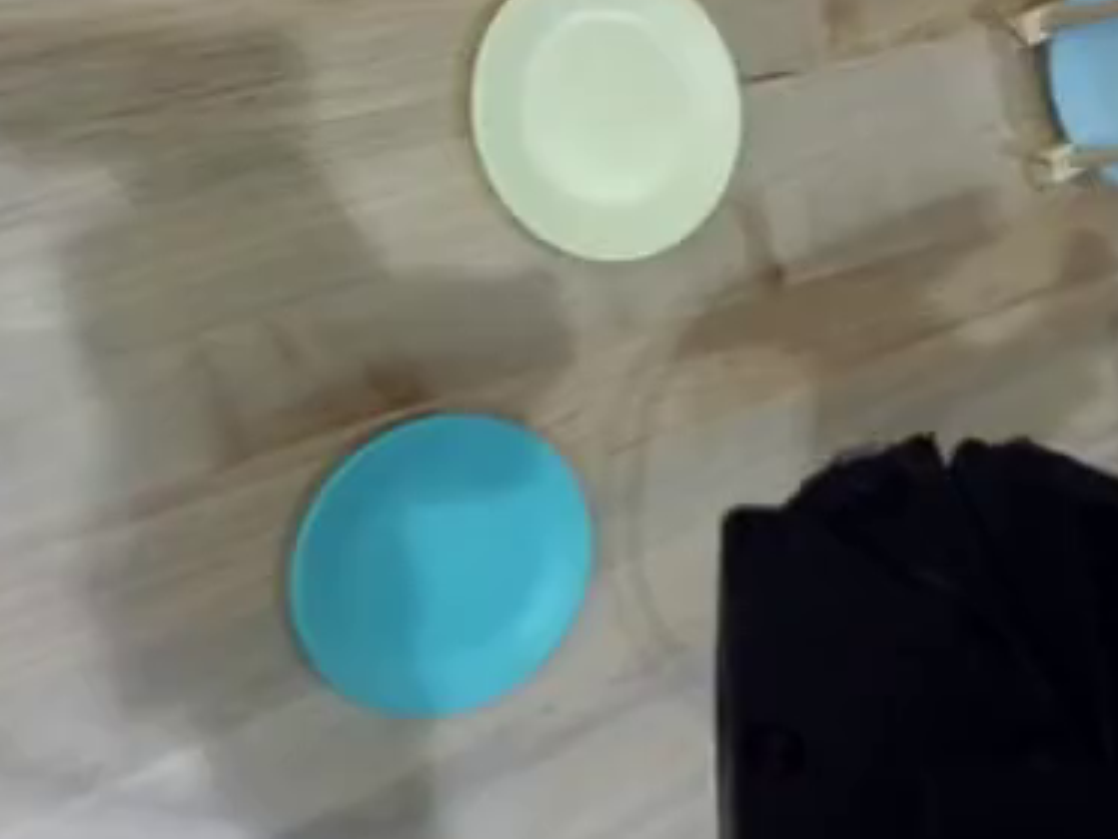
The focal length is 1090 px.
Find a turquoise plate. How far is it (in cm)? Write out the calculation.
Location: (442, 555)
Edges: (292, 564), (591, 564)
Apparent size = 591 − 292 = 299 px
Real size ≈ 11.4 cm
Distance = focal length × real size / apparent size = 1090 × 11.4 / 299 = 41.6 cm
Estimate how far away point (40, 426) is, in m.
0.35
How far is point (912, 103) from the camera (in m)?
0.51
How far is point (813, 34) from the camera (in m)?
0.48
